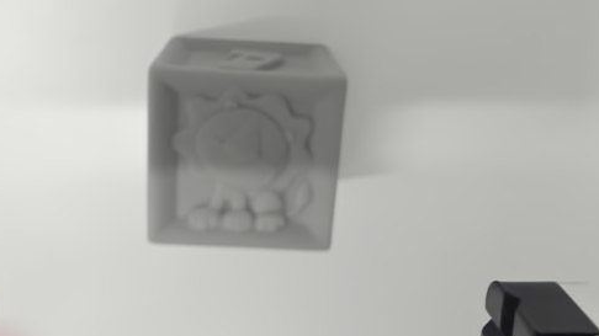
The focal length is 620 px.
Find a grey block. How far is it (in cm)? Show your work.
Position in the image: (247, 115)
Opposite edges: (150, 138), (339, 147)
Apparent span = √((339 - 150)² + (147 - 138)²) = 189 px
Physical span ≈ 5.4 cm
Depth = focal length · physical span / apparent span = 620 · 5.4 / 189 = 17.7 cm
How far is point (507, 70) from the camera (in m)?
0.220
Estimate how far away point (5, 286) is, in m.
0.246
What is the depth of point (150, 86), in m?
0.171
